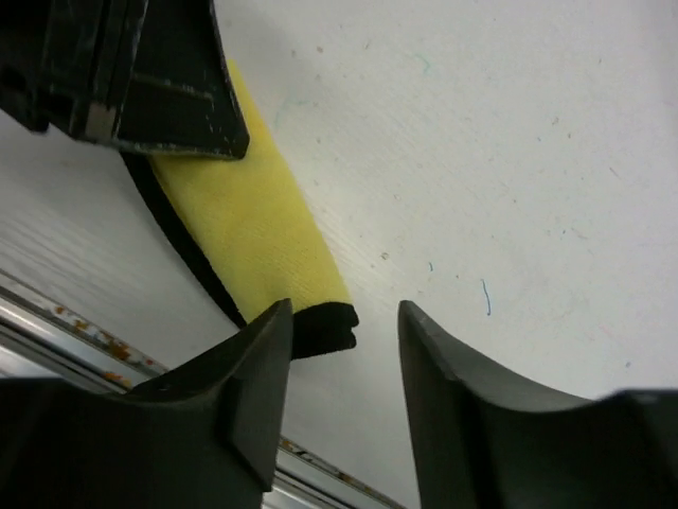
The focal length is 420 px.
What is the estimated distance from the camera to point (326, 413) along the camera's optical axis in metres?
0.232

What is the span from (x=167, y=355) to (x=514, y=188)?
0.231 metres

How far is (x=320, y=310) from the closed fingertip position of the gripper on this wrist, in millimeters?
27

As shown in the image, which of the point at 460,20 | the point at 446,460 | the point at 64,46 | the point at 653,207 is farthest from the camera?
the point at 653,207

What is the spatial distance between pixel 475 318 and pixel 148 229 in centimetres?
19.5

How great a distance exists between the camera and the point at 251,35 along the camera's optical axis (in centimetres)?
22.3

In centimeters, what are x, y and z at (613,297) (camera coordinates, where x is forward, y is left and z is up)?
(29.9, -19.3, -2.6)

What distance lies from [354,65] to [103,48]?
160 mm

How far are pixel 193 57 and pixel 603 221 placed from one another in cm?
28.6

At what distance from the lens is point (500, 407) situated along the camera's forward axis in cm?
6.0

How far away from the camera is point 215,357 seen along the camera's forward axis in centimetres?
9.2

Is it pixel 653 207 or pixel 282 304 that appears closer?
pixel 282 304

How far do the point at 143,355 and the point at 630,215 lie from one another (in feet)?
1.106

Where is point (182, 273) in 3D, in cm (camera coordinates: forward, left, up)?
(21.0, 8.3, -0.6)

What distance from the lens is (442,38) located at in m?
0.260

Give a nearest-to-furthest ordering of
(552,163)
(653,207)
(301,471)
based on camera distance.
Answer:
(301,471) < (552,163) < (653,207)

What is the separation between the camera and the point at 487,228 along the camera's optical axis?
0.267 meters

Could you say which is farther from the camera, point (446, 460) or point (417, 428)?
point (417, 428)

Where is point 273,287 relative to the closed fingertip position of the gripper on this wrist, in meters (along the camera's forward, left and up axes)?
(0.027, 0.030, 0.007)

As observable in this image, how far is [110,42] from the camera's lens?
110 mm

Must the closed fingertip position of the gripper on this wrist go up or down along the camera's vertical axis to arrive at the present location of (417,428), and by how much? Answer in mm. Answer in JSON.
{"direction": "down", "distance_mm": 28}

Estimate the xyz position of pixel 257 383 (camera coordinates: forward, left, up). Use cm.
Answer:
(9.8, 2.1, -2.9)

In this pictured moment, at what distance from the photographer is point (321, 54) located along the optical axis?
0.235 metres

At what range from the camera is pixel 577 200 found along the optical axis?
290mm

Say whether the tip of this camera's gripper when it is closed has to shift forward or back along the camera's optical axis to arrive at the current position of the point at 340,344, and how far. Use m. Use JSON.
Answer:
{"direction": "forward", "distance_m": 0.037}

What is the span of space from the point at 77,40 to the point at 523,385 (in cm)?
13.0

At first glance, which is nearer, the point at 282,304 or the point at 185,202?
the point at 282,304
